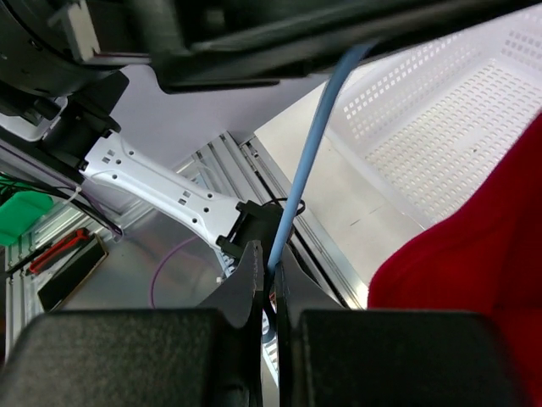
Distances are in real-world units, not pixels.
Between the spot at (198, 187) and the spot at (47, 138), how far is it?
About 0.18 m.
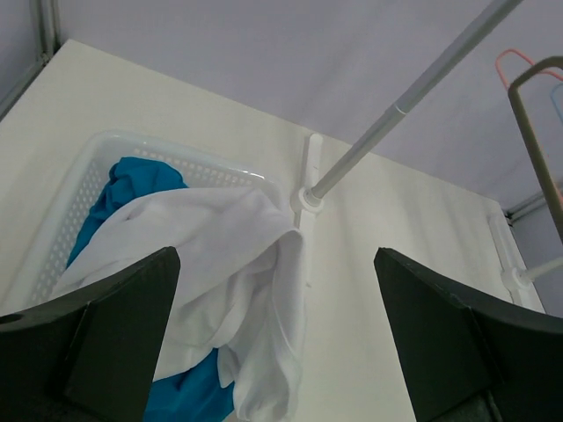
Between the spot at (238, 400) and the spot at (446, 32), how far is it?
About 0.65 m.
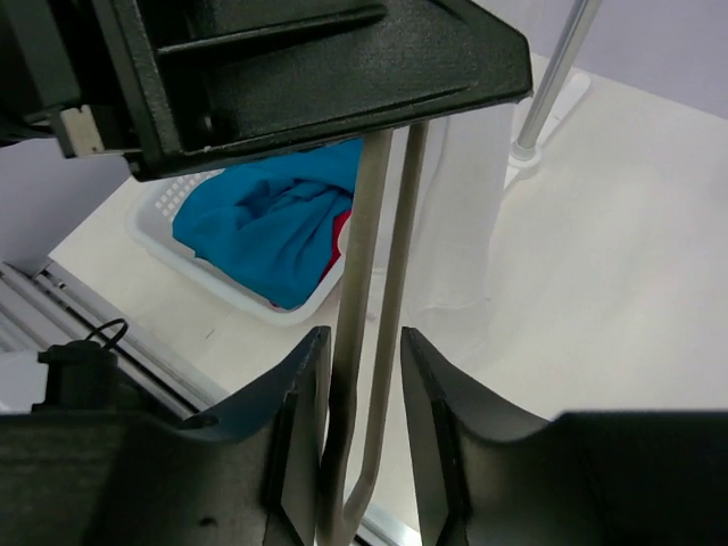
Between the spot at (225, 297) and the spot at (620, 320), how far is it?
About 0.45 m.
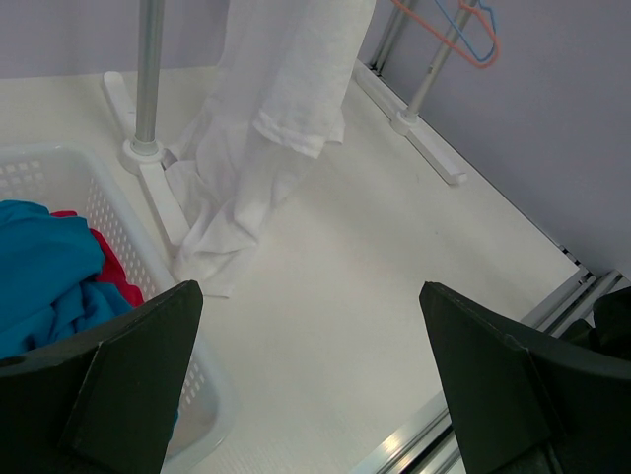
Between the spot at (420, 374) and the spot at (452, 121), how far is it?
About 0.66 m.
